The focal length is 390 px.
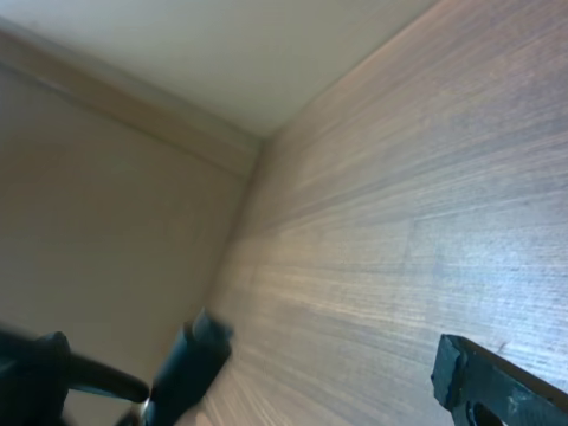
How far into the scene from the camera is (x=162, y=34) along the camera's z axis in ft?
2.237

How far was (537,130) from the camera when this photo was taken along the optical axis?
27.5 cm

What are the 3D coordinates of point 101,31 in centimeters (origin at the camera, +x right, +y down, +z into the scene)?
(-36.1, -35.9, 72.9)

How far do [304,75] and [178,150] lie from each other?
1.227ft

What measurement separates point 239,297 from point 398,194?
396mm

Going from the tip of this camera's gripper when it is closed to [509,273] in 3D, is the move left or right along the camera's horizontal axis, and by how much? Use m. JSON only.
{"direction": "right", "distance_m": 0.149}

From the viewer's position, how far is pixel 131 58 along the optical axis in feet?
2.598

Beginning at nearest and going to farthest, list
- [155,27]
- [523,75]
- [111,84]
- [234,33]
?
[523,75], [234,33], [155,27], [111,84]

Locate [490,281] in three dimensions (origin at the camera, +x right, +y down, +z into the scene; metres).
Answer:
(0.136, 0.045, 0.262)

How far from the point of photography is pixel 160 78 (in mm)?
839

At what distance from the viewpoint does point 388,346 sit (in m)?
0.320

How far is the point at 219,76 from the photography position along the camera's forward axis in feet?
2.493

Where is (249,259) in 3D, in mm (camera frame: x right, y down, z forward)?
(-67, 88, 720)

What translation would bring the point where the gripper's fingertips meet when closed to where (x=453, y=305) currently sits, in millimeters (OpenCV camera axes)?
(126, 31, 185)

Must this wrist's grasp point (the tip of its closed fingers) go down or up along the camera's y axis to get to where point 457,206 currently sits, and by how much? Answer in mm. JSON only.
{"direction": "up", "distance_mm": 40}

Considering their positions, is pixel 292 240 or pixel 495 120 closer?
pixel 495 120

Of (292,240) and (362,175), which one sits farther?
(292,240)

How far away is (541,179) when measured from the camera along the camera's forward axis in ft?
0.845

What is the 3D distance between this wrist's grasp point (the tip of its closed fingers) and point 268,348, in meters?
0.444

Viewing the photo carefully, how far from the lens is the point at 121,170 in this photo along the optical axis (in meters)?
0.850

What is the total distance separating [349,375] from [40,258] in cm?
72.0

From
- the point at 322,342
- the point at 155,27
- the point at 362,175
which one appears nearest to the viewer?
the point at 322,342

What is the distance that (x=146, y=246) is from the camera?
85.1 cm

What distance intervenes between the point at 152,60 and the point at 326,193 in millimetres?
503

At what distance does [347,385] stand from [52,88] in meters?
0.855

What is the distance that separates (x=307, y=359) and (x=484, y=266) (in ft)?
0.728

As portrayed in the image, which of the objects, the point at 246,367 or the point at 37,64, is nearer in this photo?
the point at 246,367
